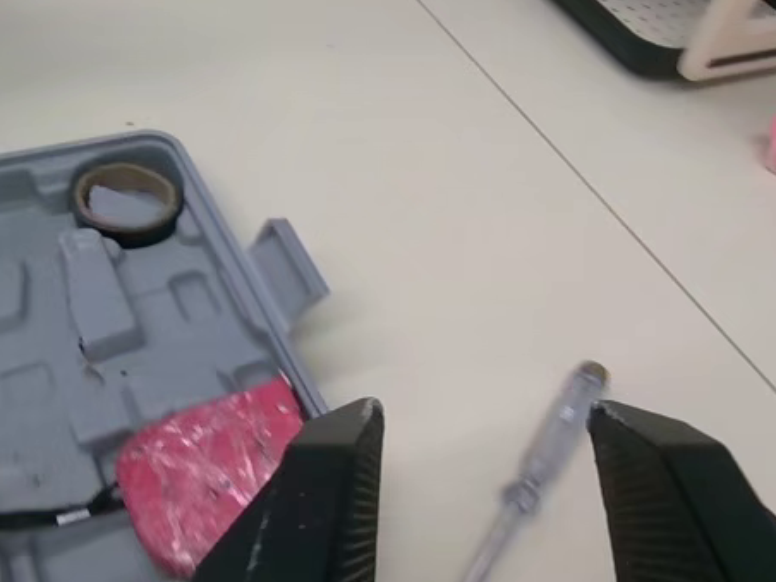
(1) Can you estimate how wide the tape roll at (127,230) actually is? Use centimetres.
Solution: The tape roll at (127,230): about 4.5 centimetres.
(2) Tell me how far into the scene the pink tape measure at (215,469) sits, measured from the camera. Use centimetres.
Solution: I'd estimate 20.1 centimetres.
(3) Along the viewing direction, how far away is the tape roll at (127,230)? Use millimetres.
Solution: Maybe 252 millimetres.
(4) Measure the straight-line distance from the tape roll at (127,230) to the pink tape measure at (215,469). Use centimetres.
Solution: Close to 10.9 centimetres.
